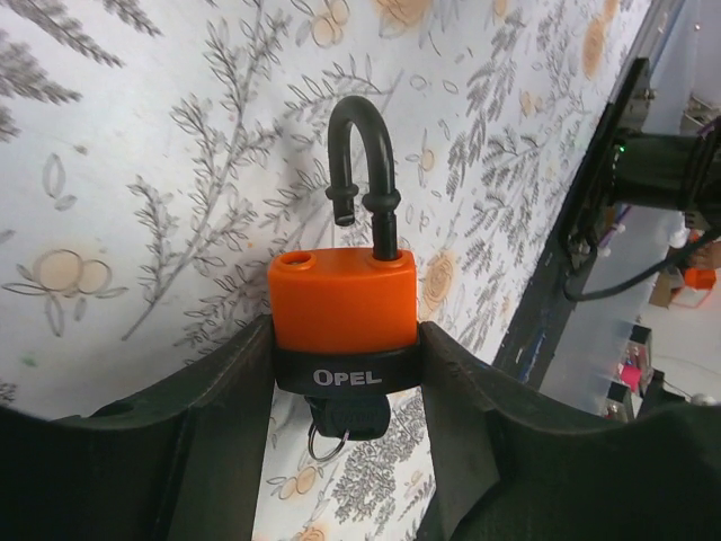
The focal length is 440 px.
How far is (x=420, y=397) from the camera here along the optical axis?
249mm

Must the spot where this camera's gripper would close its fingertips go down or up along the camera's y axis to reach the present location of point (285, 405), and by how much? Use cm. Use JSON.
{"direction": "down", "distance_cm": 3.3}

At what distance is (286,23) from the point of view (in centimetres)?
13.2

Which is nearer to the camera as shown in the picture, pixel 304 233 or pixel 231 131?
pixel 231 131

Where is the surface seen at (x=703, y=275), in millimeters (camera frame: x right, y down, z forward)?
(1509, 4, 1872)

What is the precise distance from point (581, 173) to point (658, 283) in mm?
1895

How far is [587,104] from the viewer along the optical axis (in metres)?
0.329

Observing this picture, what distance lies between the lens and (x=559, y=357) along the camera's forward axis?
0.442 meters

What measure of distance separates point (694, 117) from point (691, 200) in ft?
1.263

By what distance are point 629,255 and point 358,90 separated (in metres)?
0.542

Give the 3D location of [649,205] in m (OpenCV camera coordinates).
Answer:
(0.255, -0.059, 0.375)

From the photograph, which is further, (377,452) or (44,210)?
(377,452)

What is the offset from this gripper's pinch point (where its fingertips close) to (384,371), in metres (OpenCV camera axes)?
(0.011, 0.010, -0.020)

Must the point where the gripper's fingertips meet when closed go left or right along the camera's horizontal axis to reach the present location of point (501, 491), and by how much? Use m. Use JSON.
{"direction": "right", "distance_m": 0.024}

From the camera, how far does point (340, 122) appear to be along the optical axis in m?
0.123

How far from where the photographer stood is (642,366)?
0.814 metres

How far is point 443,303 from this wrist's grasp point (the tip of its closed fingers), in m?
0.105

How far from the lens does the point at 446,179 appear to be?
0.215 m

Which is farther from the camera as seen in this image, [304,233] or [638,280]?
[638,280]

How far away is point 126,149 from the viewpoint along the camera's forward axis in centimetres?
10.9

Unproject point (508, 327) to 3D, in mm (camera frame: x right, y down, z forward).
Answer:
(114, 38, 320)

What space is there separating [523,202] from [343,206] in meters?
0.187

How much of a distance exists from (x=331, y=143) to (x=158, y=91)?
0.048 meters

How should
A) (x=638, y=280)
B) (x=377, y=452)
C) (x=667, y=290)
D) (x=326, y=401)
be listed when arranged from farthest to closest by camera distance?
(x=667, y=290)
(x=638, y=280)
(x=377, y=452)
(x=326, y=401)

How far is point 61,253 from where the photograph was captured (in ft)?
0.340

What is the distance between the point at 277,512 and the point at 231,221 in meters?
0.126

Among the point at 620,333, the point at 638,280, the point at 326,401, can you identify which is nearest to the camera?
the point at 326,401
